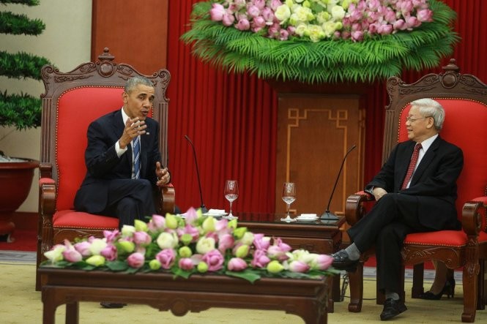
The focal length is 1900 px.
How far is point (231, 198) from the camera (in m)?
9.516
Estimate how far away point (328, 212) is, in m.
9.672
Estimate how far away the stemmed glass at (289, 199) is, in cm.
943.7
